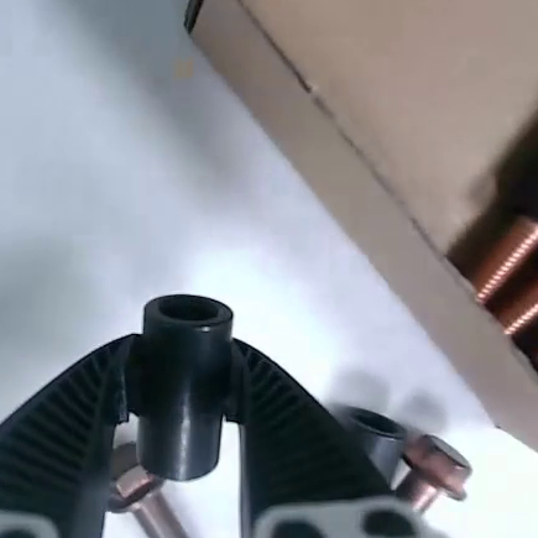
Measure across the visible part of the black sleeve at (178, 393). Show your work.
Actual span ≈ 4.2 cm
Edges: (175, 480), (183, 295)
Span in the image = √((183 − 175)² + (480 − 295)²) = 185 px
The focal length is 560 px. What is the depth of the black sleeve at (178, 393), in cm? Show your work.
Depth = focal length × actual span / span in the image = 560 × 4.2 / 185 = 12.7 cm
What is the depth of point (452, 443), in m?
0.17
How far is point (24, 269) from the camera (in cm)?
14.9
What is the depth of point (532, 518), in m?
0.18
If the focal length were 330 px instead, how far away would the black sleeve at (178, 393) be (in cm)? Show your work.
Depth = focal length × actual span / span in the image = 330 × 4.2 / 185 = 7.5 cm
